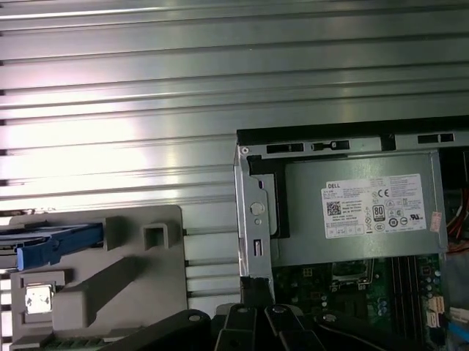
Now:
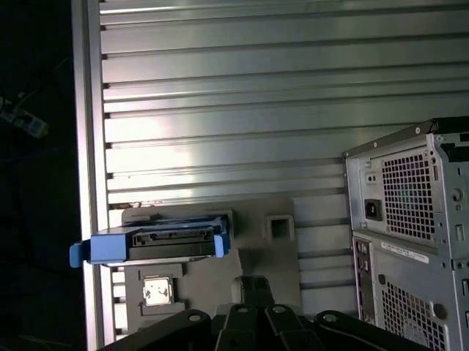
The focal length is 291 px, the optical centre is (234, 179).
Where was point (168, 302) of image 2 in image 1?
[49, 310]
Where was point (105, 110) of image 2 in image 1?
[0, 116]
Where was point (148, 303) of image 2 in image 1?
[30, 311]
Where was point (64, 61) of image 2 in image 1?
hidden
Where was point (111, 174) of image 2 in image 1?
[5, 181]
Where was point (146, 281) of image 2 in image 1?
[28, 288]
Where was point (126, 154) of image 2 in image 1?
[21, 161]
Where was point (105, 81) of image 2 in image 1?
[1, 88]
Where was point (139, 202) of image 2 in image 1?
[32, 209]
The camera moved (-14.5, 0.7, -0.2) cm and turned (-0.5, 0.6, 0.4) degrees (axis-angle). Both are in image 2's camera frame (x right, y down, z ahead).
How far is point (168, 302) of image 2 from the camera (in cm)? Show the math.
Match in image 1: (49, 310)
Lens distortion: small
Without the rotation = (49, 310) rotated by (0.5, -0.6, -0.4) degrees = (46, 309)
Parallax in x = 46 - 168 = -122 px
Pixels from centre = 46 - 234 = -188 px
Depth = (focal length * move right - pixels from centre * move ahead) / parallax = (291 * (-14.5) - (-188) * (-0.2)) / (-122) = (-4219.5 - 37.6) / (-122) = -4257.1 / (-122) = 34.9 cm
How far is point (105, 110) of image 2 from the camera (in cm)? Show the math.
Match in image 1: (0, 116)
Lens distortion: small
Without the rotation = (0, 116) rotated by (0.5, -0.6, -0.4) degrees = (-6, 114)
Parallax in x = -6 - 105 = -111 px
Pixels from centre = -6 - 234 = -240 px
Depth = (focal length * move right - pixels from centre * move ahead) / parallax = (291 * (-14.5) - (-240) * (-0.2)) / (-111) = (-4219.5 - 48) / (-111) = -4267.5 / (-111) = 38.4 cm
